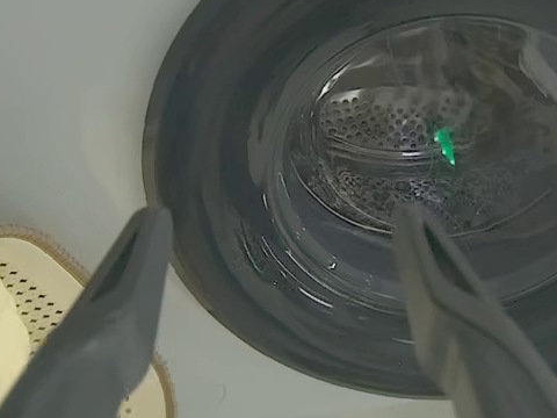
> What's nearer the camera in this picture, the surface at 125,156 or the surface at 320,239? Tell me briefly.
the surface at 125,156
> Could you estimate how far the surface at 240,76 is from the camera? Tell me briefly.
Roughly 0.394m.
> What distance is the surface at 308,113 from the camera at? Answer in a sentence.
That's 0.459m.
